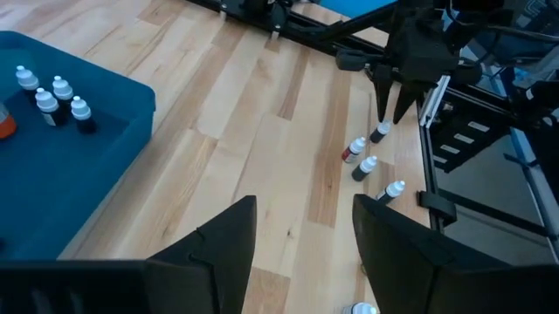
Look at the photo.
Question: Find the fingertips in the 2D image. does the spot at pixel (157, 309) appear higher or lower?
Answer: The spot at pixel (157, 309) is lower in the 2D image.

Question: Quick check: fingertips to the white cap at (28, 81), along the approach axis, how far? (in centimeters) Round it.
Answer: Close to 23 cm.

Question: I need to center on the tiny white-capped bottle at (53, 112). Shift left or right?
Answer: I'd say left.

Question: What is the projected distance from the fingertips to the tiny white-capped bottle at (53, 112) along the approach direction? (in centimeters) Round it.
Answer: The tiny white-capped bottle at (53, 112) is 22 cm ahead.

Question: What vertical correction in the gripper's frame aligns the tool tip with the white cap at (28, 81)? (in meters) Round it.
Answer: The up/down move of the end effector in its own frame that lines it up with the white cap at (28, 81) is 0.03 m up.

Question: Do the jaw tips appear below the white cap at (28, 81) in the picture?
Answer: Yes.

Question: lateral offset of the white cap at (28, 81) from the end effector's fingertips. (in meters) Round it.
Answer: That's 0.29 m left.

